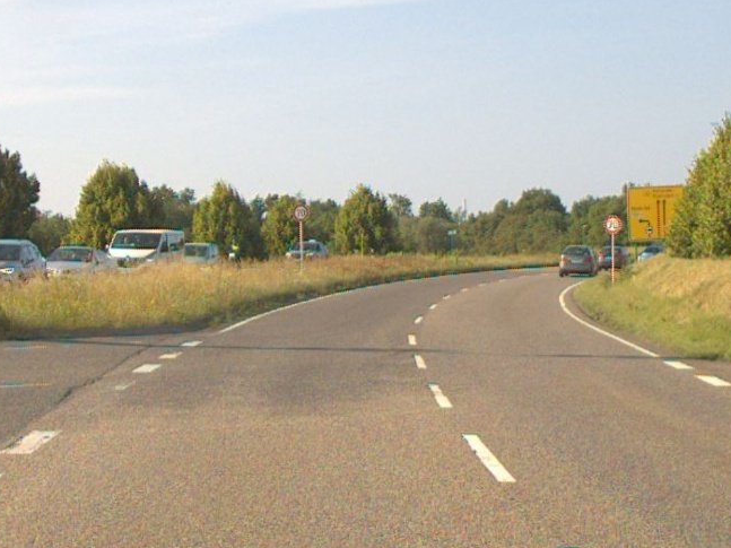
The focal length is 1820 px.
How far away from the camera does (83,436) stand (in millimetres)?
14645

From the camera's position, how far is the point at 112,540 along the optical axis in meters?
9.59

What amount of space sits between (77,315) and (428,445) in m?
16.3

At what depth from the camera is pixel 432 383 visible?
69.3 feet

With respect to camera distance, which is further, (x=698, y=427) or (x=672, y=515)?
(x=698, y=427)

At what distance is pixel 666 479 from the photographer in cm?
1268

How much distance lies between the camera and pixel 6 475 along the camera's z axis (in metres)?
12.2

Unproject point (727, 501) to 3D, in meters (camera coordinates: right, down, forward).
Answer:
(2.26, 1.36, 11.52)

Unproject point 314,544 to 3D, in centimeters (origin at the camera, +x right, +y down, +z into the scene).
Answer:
(-27, 135, 957)

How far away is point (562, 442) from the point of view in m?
15.0

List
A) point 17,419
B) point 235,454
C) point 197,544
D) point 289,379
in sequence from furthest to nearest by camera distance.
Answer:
1. point 289,379
2. point 17,419
3. point 235,454
4. point 197,544

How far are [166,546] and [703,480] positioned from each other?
4.69m

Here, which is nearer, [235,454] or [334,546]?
[334,546]

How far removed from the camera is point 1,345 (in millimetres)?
27085

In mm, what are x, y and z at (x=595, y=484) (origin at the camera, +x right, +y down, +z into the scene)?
(1538, 1343, 12280)

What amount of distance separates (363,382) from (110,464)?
8944 mm

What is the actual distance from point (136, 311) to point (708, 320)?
1088 cm

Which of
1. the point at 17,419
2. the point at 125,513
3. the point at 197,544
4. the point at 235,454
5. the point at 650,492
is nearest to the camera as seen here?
the point at 197,544

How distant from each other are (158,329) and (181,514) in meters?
21.2

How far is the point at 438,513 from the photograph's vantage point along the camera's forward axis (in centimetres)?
1076

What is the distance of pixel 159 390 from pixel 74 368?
12.2ft

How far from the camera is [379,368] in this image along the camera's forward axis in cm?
2389

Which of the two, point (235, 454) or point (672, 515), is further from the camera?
point (235, 454)
